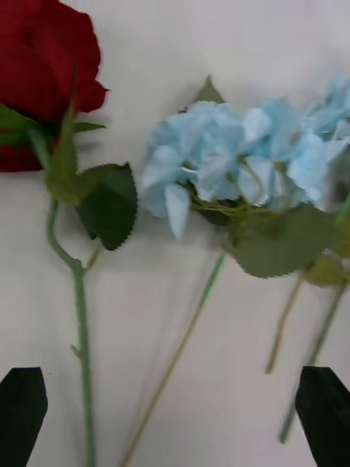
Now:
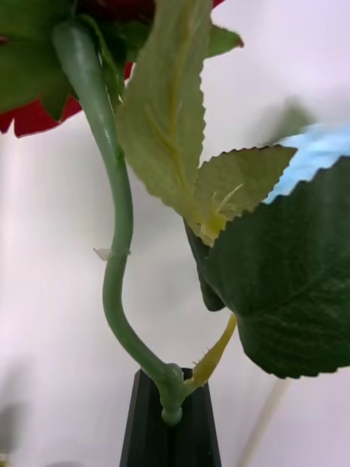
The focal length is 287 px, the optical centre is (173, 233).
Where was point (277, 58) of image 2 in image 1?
[210, 45]
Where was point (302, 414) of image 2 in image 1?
[211, 387]
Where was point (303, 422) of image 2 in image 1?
[212, 396]
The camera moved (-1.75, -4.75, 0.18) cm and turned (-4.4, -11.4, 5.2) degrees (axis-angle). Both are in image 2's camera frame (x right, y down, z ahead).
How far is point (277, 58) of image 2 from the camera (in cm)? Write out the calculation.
In image 1: (210, 45)
Lens distortion: small
With the camera's turn undone = (210, 45) rotated by (4.4, 11.4, -5.2) degrees = (254, -3)
Shift in y = -3 − 58 = -61 px
Pixels from centre = -3 − 233 = -236 px
Depth = (focal length × move down − pixels from centre × move ahead) / shift = (287 × (-4.75) − (-236) × 0.18) / (-61) = (-1363.25 − (-42.48)) / (-61) = -1320.77 / (-61) = 21.7 cm
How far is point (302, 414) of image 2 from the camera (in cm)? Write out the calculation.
In image 1: (211, 387)
Lens distortion: small
With the camera's turn undone = (211, 387) rotated by (4.4, 11.4, -5.2) degrees = (282, 360)
Shift in y = 360 − 414 = -54 px
Pixels from centre = 360 − 233 = 127 px
Depth = (focal length × move down − pixels from centre × move ahead) / shift = (287 × (-4.75) − 127 × 0.18) / (-54) = (-1363.25 − 22.86) / (-54) = -1386.11 / (-54) = 25.7 cm
